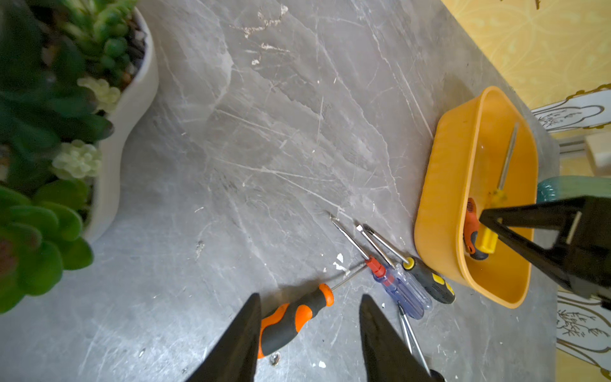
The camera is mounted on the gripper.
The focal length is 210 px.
**Question:** Seen from the wrist camera, should the robot steer its gripper right or left to retreat from the blue-handled screwdriver located at column 402, row 290?
**Answer:** left

**Question:** Suppose someone exchanges the positions of the blue-handled screwdriver located at column 402, row 290 and the orange-black screwdriver located at column 290, row 320; where would the orange-black screwdriver located at column 290, row 320 sit relative to the blue-handled screwdriver located at column 402, row 290 in the photo, right or left?
**Answer:** right

